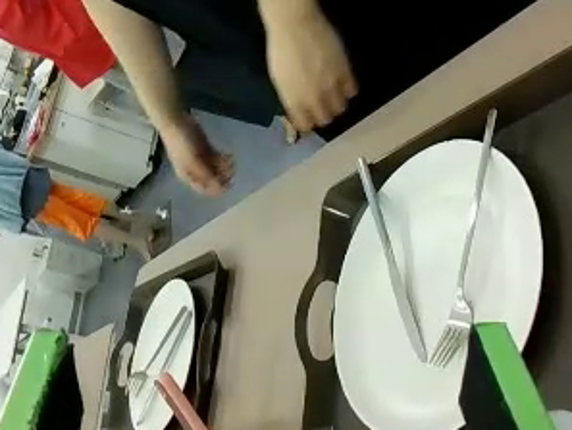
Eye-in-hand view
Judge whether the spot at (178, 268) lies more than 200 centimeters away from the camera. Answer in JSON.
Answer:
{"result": false}
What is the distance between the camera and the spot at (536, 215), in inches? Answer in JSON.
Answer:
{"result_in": 19.0}
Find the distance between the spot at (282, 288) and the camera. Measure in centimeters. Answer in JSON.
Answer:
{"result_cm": 84.5}
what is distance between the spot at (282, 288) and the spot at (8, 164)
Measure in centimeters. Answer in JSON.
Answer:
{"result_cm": 338.8}
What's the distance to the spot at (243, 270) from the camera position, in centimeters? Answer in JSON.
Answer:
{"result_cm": 95.4}
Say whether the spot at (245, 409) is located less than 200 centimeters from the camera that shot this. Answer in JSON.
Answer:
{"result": true}
